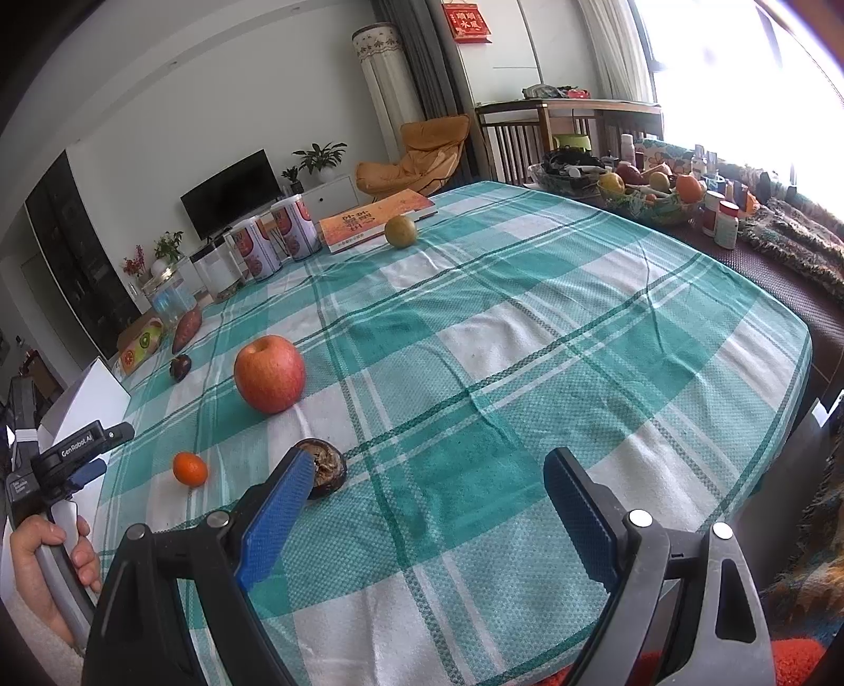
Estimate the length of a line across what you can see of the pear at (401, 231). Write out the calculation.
Actual span ≈ 4.8 cm
Endpoints: (385, 238), (416, 225)
Apparent span = √((416 − 385)² + (238 − 225)²) = 34 px
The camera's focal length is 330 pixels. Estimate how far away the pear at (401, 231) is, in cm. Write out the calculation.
Depth = focal length × actual span / apparent span = 330 × 4.8 / 34 = 46.6 cm
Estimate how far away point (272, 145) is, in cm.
212.7
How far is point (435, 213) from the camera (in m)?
0.546
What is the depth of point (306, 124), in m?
2.128
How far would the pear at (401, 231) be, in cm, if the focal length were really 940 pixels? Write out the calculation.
Depth = focal length × actual span / apparent span = 940 × 4.8 / 34 = 132.7 cm
